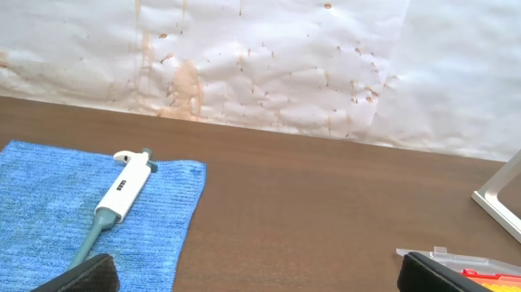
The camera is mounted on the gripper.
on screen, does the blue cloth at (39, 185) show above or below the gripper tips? Above
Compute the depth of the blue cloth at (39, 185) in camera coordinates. Around 0.364 metres
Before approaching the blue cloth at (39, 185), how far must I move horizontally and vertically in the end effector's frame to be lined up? Left by 0.281 metres and down by 0.113 metres
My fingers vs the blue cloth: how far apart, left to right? Left by 0.281 metres
